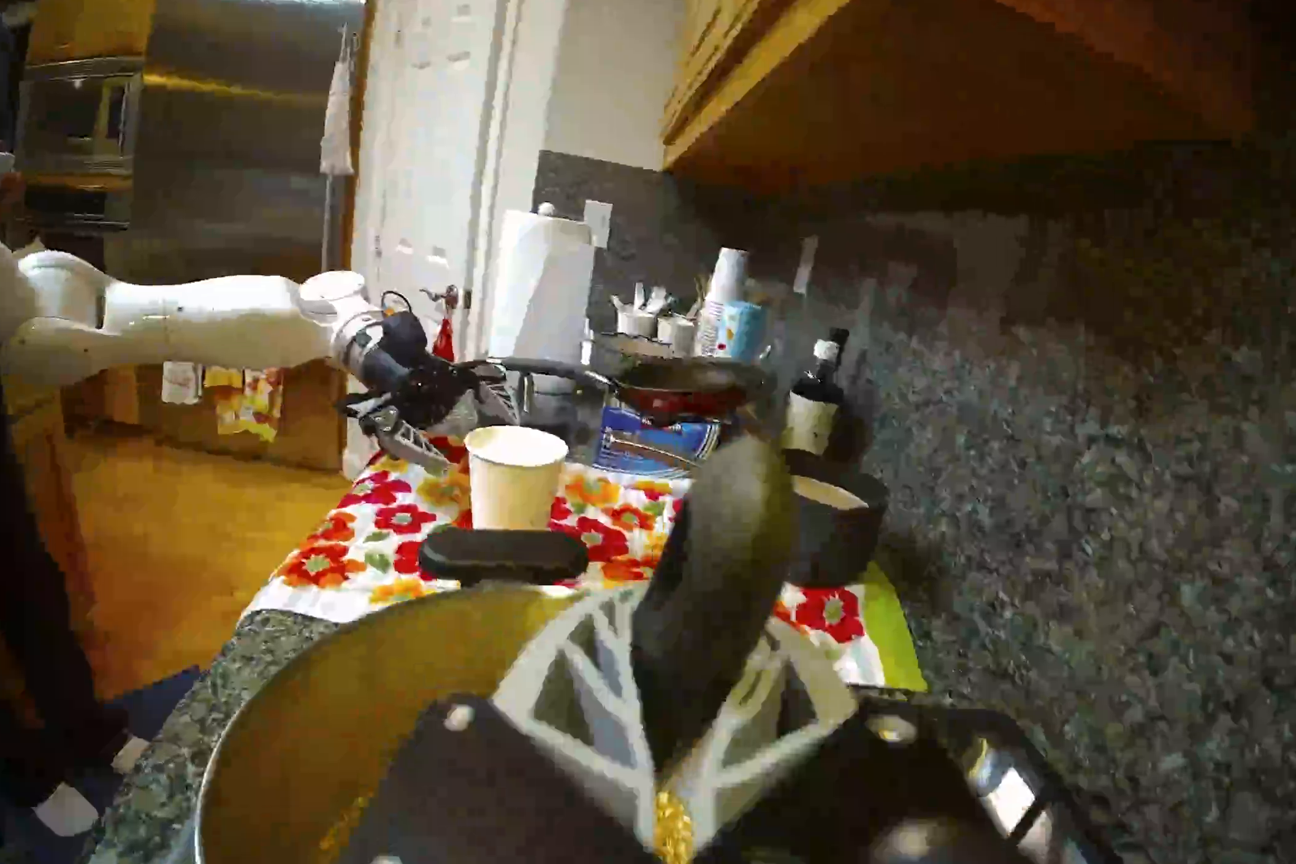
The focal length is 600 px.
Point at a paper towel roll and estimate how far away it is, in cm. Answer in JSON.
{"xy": [548, 251], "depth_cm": 92.3}
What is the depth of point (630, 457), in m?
0.725
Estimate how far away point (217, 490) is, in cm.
207.4
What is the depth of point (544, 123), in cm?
145.4
